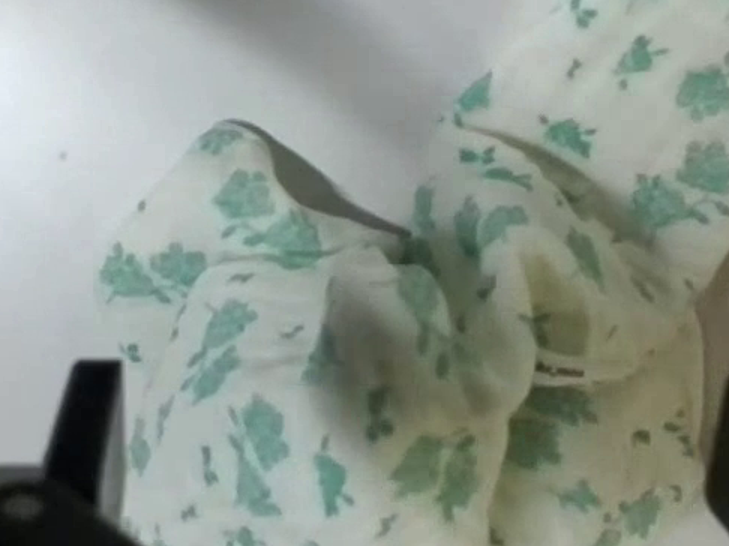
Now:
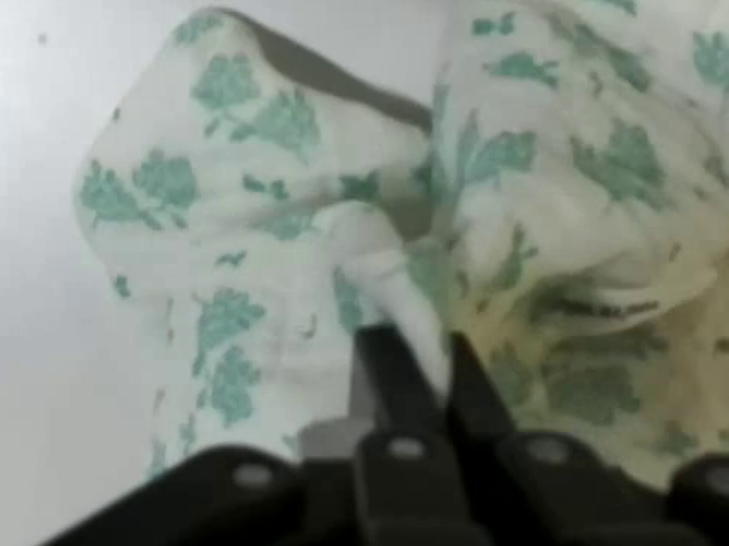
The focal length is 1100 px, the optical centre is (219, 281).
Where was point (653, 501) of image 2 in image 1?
on the gripper
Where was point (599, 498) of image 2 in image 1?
on the gripper
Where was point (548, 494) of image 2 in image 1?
on the gripper
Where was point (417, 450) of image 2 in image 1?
on the gripper
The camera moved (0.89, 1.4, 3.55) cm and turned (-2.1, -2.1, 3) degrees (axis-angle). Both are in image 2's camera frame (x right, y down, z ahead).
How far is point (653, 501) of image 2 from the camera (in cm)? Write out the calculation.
Same point in image 1: it moves with the camera, so can't triangulate
Depth by eye ≈ 12.4 cm
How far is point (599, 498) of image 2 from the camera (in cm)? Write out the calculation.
Same point in image 1: it moves with the camera, so can't triangulate
Depth by eye ≈ 11.8 cm
